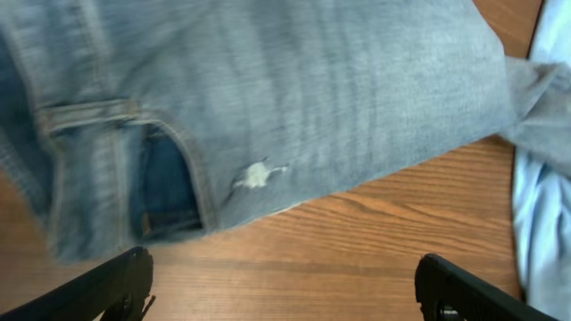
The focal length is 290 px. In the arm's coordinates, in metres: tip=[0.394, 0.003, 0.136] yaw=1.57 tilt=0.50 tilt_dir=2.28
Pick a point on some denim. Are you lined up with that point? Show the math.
Denim: at (220, 110)
Where the gripper would land: (215, 180)
Gap right in the picture ≈ 0.005 m
Gap up in the picture ≈ 0.054 m
Picture right, in the arm's axes = (cos(yaw), sin(yaw)) = (cos(1.57), sin(1.57)) = (0.001, 1.000)
Picture up, in the arm's axes = (-sin(yaw), cos(yaw)) = (-1.000, 0.001)
Move = gap right × picture right + gap up × picture up = 0.005 × (0.001, 1.000) + 0.054 × (-1.000, 0.001) = (-0.054, 0.005) m
Goal = tip + move = (0.394, 0.003) + (-0.054, 0.005) = (0.340, 0.008) m
Length of the move = √((-0.054)² + 0.005²) = 0.054 m
Lined up (within 0.02 m)? 0.054 ≥ 0.02, so no
